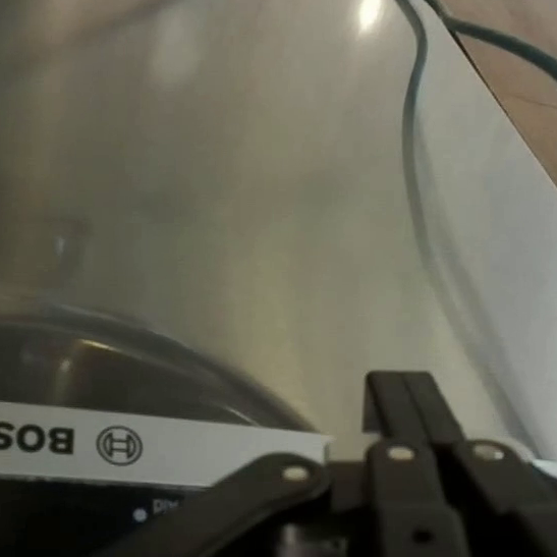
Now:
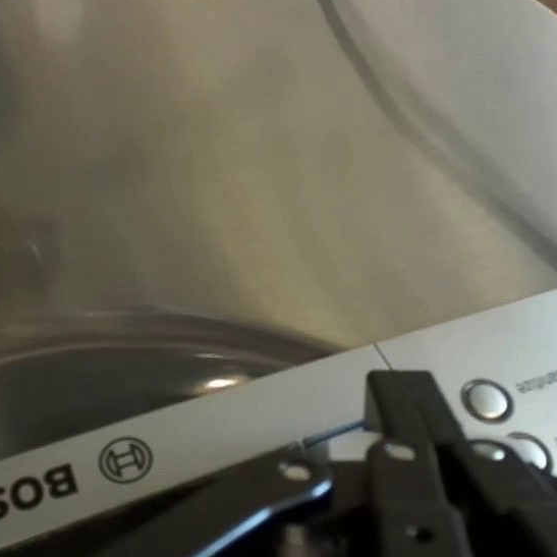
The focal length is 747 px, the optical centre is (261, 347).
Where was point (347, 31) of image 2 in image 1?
[418, 182]
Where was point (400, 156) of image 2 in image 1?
[425, 300]
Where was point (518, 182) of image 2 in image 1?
[513, 361]
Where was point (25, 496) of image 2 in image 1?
[29, 440]
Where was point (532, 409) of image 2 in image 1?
hidden
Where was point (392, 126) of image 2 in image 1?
[427, 273]
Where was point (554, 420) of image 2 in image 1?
hidden
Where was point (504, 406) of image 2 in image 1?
hidden
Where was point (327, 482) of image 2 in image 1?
on the gripper
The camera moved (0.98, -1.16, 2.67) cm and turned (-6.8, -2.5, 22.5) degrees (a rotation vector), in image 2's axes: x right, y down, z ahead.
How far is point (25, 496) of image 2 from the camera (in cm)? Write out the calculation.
Same point in image 1: (29, 440)
Lens distortion: small
With the camera's turn undone = (29, 440) rotated by (6.8, 2.5, -22.5) degrees = (101, 426)
Parallax in x = 101 − 25 = 76 px
Pixels from centre = 101 − 261 = -160 px
Depth = (focal length × move right − pixels from centre × move ahead) / parallax = (747 × 0.98 − (-160) × 2.67) / 76 = (732.06 − (-427.2)) / 76 = 1159.26 / 76 = 15.3 cm
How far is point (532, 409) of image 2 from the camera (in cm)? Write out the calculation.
Same point in image 1: hidden, so can't triangulate
Depth ≈ 18.3 cm
